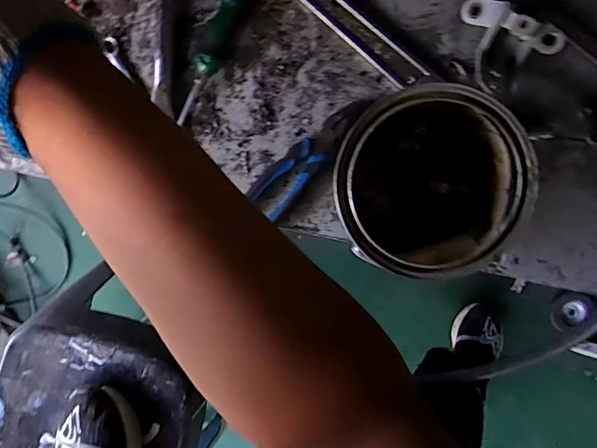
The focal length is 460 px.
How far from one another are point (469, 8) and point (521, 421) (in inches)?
37.43

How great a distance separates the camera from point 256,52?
0.52 m

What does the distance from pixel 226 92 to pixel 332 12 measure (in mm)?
146

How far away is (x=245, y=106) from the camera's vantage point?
527mm

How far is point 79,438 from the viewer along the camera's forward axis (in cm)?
61.4

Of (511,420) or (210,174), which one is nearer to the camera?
(210,174)

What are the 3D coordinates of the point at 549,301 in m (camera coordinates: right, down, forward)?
(0.583, 0.180, 1.071)

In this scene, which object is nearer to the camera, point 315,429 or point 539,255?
point 315,429

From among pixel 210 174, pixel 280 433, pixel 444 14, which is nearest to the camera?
pixel 210 174

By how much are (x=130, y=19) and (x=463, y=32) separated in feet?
1.22

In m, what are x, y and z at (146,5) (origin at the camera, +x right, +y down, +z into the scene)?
(-0.172, -0.247, 0.521)

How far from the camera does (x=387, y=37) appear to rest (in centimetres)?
51.7

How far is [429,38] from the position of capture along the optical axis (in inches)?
19.98

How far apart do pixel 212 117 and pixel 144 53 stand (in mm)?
106

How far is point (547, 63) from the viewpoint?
0.51 meters

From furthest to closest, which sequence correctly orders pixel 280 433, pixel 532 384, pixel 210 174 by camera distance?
pixel 532 384
pixel 280 433
pixel 210 174

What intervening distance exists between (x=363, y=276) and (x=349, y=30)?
0.71 m

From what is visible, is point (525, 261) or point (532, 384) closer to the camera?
point (525, 261)

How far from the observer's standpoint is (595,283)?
53.8 cm

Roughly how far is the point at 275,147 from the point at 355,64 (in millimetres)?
128

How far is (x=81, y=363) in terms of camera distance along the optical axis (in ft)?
2.11

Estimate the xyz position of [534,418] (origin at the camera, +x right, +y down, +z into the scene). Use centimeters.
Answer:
(53.4, 44.0, 104.1)

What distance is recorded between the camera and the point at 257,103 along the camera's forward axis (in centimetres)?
52.5
